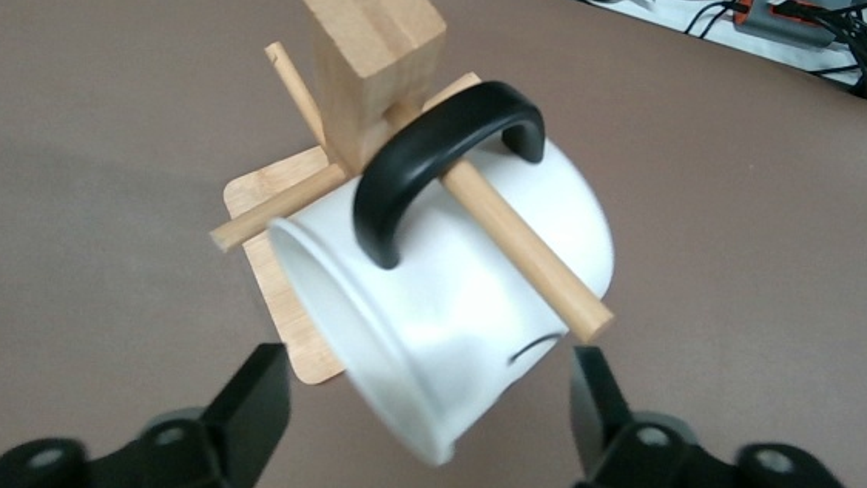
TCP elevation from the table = 29.4 centimetres
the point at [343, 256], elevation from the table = 30.3 centimetres
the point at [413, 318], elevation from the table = 30.4 centimetres
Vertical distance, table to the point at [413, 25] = 34.2 centimetres
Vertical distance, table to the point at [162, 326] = 0.0 centimetres
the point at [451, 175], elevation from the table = 32.3 centimetres
